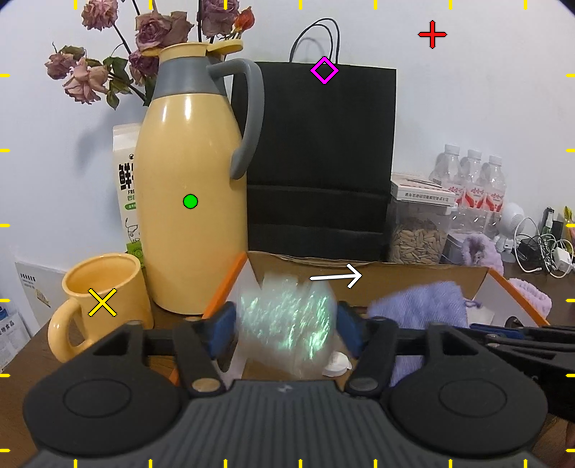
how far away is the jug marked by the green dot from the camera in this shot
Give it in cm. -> 25.5
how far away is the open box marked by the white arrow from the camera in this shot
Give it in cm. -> 30.3
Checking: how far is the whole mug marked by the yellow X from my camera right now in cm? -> 20.2
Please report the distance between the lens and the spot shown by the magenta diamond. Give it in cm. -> 34.2
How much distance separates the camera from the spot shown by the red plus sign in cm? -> 36.9
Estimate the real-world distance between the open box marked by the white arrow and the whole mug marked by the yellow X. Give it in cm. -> 27.5
